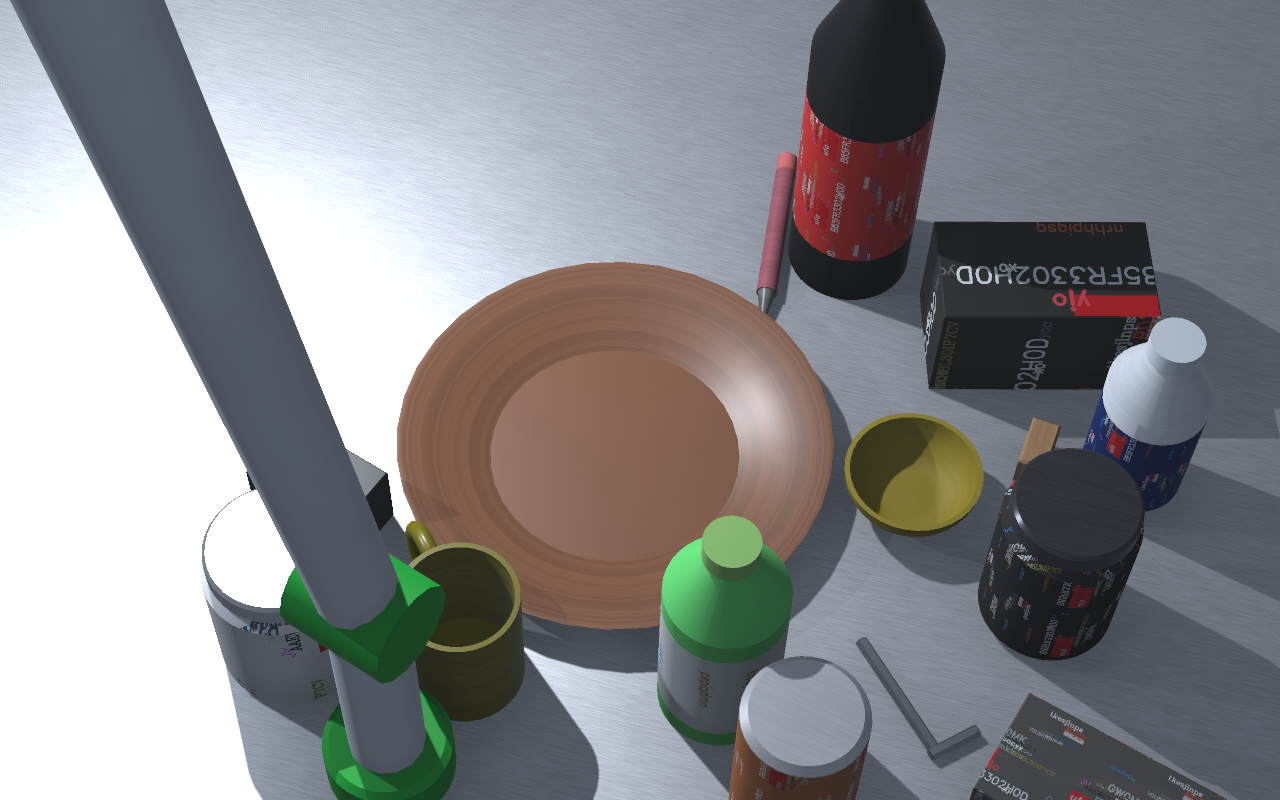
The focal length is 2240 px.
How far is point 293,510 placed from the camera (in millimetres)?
923

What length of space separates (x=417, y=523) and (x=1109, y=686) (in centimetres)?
39.6

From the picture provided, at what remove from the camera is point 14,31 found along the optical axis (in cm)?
151.4

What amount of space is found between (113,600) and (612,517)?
28.8 cm

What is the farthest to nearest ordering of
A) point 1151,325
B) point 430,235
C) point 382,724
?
point 430,235 → point 1151,325 → point 382,724

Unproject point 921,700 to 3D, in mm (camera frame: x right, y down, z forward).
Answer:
(156, 167, 1246)

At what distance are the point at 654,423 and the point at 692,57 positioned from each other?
299mm

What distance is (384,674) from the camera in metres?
1.054

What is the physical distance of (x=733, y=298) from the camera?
137.1cm

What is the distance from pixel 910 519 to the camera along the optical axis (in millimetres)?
1307

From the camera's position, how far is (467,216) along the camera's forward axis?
143.2cm

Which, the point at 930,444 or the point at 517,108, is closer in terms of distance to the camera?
the point at 930,444

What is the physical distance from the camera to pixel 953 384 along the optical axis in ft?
4.455

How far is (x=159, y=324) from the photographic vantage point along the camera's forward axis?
4.531 feet

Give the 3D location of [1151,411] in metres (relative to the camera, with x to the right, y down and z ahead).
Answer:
(0.279, 0.006, 1.224)

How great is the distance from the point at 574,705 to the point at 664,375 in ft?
0.739

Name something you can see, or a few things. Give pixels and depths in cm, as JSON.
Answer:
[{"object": "mug", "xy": [467, 622], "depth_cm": 126.4}, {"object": "marker", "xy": [776, 230], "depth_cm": 141.3}]

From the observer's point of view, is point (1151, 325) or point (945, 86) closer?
point (1151, 325)
